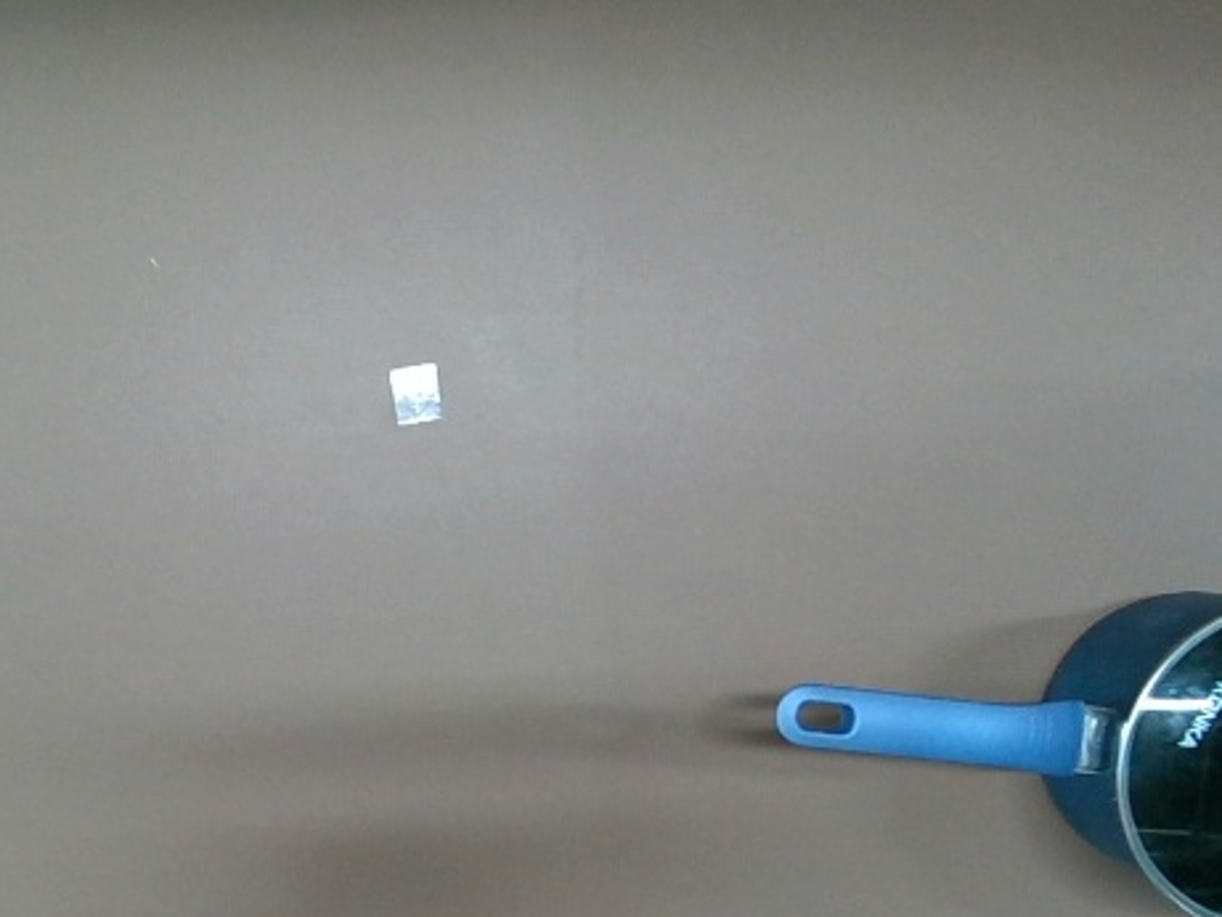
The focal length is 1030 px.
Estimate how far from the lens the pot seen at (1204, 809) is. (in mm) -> 511 millimeters
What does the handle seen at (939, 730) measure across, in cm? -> 3.0 centimeters
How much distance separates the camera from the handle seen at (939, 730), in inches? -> 19.1 inches
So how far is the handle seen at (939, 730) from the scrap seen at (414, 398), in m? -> 0.314 meters
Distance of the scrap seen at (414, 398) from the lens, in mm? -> 558 millimeters
